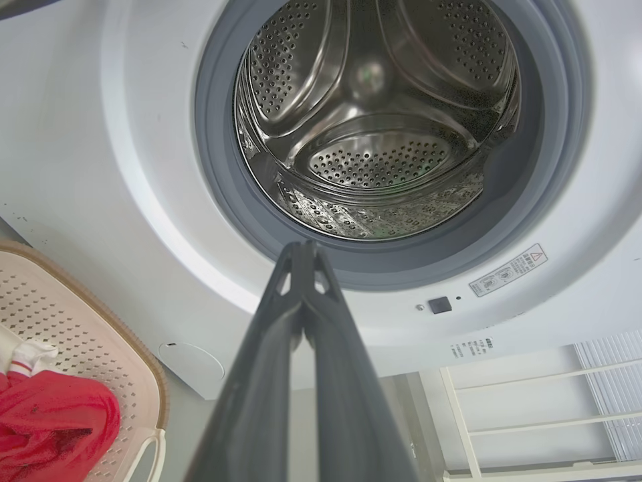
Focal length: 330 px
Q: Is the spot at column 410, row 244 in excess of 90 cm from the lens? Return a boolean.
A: false
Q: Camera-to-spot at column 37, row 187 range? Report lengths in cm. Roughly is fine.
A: 36
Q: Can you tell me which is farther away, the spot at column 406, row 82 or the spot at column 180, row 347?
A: spot at column 406, row 82
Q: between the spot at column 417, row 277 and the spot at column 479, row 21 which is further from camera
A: spot at column 479, row 21
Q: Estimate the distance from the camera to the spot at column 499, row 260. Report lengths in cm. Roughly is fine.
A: 36
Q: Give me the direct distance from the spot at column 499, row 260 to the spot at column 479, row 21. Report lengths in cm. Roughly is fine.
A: 40
